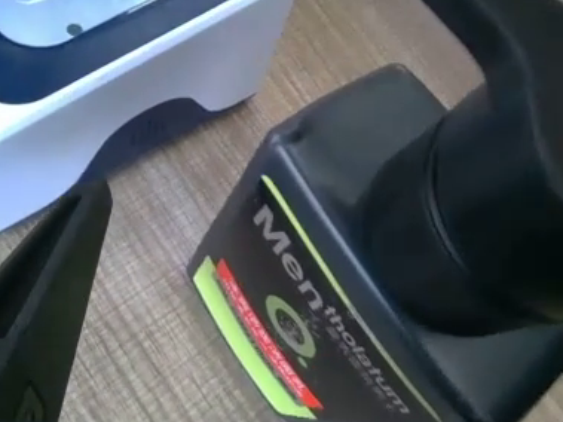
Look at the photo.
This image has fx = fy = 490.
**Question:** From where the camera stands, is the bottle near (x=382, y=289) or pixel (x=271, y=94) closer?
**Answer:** In this photo, of the bottle near (x=382, y=289) and pixel (x=271, y=94), the one closer to the camera is the bottle near (x=382, y=289).

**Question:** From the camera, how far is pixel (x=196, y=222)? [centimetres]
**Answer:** The distance between the lens and pixel (x=196, y=222) is 17.0 cm.

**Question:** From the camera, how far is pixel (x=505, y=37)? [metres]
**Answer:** From the lens, pixel (x=505, y=37) is about 0.051 m away.

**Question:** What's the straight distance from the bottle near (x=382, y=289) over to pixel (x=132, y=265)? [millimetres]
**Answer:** Measured in 3D, the distance from the bottle near (x=382, y=289) to pixel (x=132, y=265) is 105 mm.

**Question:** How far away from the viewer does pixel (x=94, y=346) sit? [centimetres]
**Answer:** The estimated depth of pixel (x=94, y=346) from the camera is 14.6 cm.

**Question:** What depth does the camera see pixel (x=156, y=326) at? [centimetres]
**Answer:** From the viewpoint of this photo, pixel (x=156, y=326) is 15.4 cm away.

